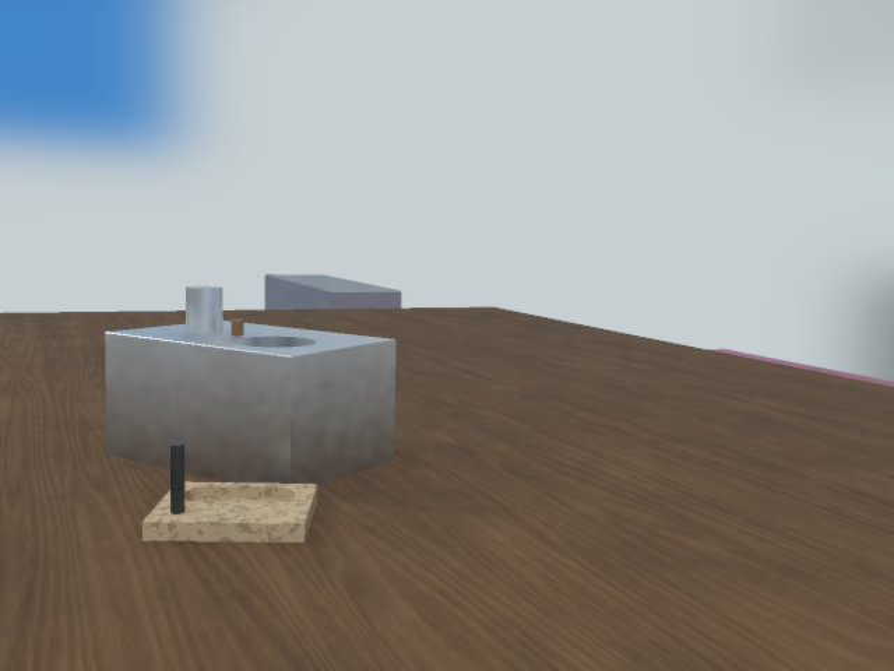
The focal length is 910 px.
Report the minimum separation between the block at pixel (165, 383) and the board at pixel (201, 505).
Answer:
0.2 inches.
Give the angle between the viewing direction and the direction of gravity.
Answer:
83°.
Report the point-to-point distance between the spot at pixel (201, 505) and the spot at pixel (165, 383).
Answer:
4.2 inches.
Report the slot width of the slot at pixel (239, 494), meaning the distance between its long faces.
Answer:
1.1 inches.
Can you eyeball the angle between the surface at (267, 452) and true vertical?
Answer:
0°.
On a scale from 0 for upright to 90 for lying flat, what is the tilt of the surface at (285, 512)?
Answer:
90°.
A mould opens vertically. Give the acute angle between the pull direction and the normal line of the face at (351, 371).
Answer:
90°.
